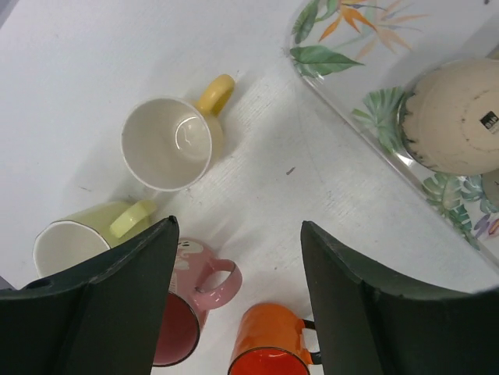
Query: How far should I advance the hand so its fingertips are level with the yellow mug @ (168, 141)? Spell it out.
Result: seventeen centimetres
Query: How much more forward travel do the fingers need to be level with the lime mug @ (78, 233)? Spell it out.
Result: six centimetres
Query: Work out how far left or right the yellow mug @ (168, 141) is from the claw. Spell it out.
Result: nine centimetres left
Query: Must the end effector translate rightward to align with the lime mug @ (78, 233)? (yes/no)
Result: no
